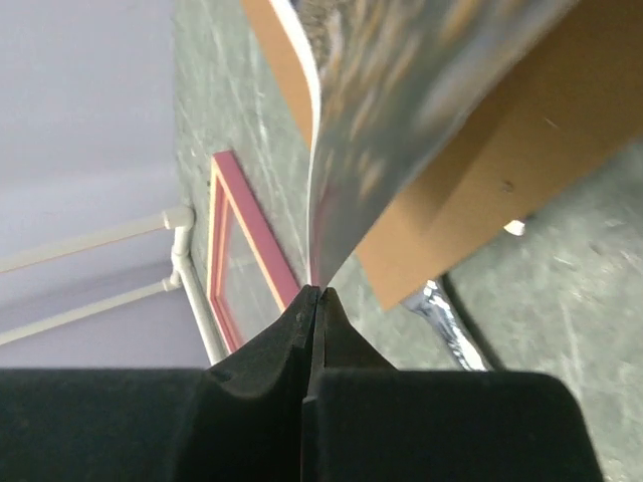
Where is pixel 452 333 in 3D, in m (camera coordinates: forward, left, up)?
(0.213, -0.065, -0.046)

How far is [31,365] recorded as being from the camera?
922 mm

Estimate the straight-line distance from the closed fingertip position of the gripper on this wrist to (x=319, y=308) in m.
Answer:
0.033

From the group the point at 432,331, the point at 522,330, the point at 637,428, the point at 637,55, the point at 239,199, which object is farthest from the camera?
the point at 239,199

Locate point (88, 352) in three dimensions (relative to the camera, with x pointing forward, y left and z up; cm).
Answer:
(96.3, 50.7, -24.4)

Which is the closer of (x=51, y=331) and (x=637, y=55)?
(x=637, y=55)

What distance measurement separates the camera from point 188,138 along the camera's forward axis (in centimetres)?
64.2

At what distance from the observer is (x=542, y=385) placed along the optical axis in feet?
0.106

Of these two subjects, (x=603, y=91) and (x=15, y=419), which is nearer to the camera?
(x=15, y=419)

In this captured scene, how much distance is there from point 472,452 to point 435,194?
17.1 centimetres

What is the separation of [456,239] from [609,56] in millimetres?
89

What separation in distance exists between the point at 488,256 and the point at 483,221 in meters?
0.023

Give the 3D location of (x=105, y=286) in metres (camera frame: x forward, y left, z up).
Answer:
(1.026, 0.500, -0.106)

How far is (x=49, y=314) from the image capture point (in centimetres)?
96.6

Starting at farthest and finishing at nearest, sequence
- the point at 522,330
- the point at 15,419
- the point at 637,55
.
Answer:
the point at 522,330
the point at 637,55
the point at 15,419

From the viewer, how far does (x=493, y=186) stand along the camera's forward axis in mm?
162

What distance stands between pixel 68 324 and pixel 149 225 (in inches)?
17.53

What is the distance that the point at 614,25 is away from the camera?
114mm

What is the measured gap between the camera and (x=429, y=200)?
195 millimetres

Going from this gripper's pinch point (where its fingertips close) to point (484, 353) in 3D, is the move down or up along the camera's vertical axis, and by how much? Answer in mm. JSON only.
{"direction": "down", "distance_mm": 36}

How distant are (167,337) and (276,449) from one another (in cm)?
104.7

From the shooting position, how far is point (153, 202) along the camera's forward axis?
0.855 m

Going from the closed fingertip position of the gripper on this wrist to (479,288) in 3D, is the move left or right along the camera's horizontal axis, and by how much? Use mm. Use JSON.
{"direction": "right", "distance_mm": 73}

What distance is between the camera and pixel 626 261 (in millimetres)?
136

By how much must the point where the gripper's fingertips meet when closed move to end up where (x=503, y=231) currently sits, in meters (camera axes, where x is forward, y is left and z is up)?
(0.027, -0.076, 0.022)

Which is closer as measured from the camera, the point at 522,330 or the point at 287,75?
the point at 522,330

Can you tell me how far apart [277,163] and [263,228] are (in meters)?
0.082
